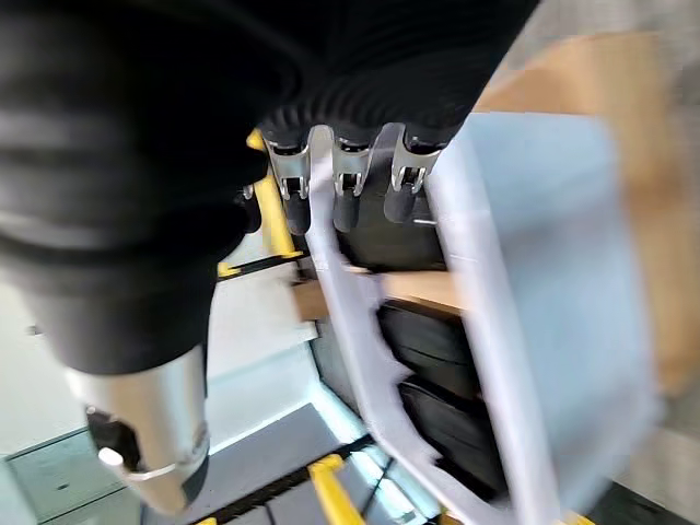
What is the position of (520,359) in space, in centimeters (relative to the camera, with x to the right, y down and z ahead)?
(14.5, 6.1, 27.0)

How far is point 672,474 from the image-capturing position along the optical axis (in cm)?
54.3

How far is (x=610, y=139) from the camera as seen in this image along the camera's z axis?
34.1cm

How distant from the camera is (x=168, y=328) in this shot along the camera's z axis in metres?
0.062

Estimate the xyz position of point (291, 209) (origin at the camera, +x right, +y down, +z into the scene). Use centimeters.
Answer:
(-2.0, -3.4, 16.8)

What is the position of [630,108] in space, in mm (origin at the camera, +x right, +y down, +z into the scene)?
(291, -168, 336)

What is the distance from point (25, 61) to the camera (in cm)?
3.8

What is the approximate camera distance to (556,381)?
0.311 meters

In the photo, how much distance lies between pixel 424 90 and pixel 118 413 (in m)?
0.089

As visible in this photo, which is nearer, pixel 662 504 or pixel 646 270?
pixel 646 270

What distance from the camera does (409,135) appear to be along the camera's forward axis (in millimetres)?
109

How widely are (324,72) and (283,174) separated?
3.22 inches

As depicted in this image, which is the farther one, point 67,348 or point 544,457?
point 544,457

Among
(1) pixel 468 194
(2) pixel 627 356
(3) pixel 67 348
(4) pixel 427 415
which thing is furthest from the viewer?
(4) pixel 427 415

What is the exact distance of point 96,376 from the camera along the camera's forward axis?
62mm

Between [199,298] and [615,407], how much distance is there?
44.8cm

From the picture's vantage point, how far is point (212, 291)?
2.73 inches

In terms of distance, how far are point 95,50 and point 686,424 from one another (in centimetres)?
76.3

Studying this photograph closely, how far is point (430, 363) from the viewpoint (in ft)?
1.572

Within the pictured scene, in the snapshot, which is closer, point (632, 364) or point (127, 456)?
point (127, 456)

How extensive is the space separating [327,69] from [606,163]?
395 millimetres

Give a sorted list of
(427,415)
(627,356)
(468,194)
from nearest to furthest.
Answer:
1. (468,194)
2. (627,356)
3. (427,415)
